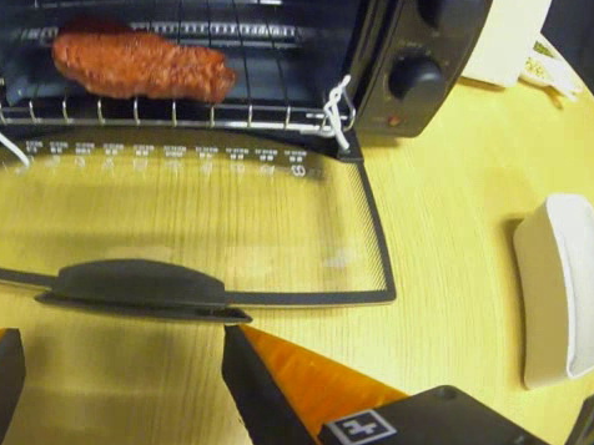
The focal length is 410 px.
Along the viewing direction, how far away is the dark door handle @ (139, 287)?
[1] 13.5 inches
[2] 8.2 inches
2

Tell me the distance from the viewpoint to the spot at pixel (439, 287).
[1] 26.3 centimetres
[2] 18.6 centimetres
1

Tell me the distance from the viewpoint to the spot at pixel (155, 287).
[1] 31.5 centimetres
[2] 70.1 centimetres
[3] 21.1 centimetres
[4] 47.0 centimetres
3

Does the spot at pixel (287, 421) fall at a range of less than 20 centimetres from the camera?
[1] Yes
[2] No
1

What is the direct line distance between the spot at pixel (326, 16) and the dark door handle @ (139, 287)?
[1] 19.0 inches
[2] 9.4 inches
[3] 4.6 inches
2

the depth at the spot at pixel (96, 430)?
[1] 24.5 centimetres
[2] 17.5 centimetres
2

